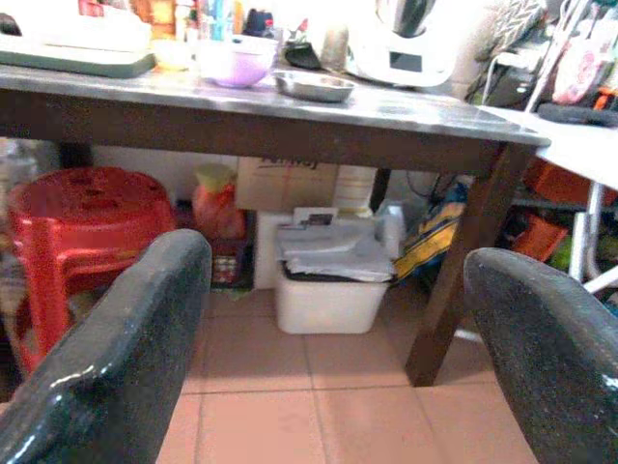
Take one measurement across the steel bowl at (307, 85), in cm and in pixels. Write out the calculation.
True size: about 13.1 cm
Edge pixels: (276, 82), (352, 91)
Apparent size = sqrt((352 - 276)^2 + (91 - 82)^2) = 77 px
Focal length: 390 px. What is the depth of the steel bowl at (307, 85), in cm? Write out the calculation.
Distance from the camera = focal length * true size / apparent size = 390 * 13.1 / 77 = 66.4 cm
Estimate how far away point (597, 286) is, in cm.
82.7
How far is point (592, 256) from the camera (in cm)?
91.6
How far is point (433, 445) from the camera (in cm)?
93.4
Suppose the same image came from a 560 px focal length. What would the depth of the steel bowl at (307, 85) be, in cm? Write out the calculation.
Distance from the camera = focal length * true size / apparent size = 560 * 13.1 / 77 = 95.3 cm
